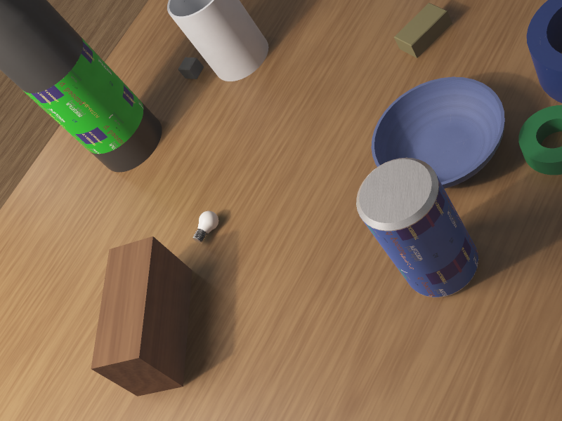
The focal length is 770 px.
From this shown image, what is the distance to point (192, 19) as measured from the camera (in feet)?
2.837

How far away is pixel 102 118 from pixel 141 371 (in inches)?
12.46

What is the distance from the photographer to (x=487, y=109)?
0.721 meters

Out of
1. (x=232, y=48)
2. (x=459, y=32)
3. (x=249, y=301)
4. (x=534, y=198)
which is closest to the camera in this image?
(x=534, y=198)

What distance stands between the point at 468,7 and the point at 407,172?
322mm

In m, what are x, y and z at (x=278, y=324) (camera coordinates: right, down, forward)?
(-0.002, 0.107, 0.720)

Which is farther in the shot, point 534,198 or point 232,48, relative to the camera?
point 232,48

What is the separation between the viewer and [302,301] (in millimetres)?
722

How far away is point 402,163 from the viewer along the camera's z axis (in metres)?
0.595

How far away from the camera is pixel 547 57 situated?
0.681 metres

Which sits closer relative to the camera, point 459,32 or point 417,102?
point 417,102

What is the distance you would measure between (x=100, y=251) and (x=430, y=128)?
1.315 feet

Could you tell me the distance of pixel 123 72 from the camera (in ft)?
3.496

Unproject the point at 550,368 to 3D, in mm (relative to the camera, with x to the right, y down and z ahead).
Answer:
(204, 120, 583)

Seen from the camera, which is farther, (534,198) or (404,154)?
(404,154)

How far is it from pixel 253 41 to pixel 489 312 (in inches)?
17.85

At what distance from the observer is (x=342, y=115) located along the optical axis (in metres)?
0.827

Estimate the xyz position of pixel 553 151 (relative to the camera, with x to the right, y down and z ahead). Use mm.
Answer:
(234, -50, 661)

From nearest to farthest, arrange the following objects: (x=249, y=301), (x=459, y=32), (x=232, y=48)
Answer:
(x=249, y=301) → (x=459, y=32) → (x=232, y=48)

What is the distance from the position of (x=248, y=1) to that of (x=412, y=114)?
0.360 meters

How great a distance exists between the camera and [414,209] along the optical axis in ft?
1.860

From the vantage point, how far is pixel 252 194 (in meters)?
0.826

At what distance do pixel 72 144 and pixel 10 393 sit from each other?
349 mm
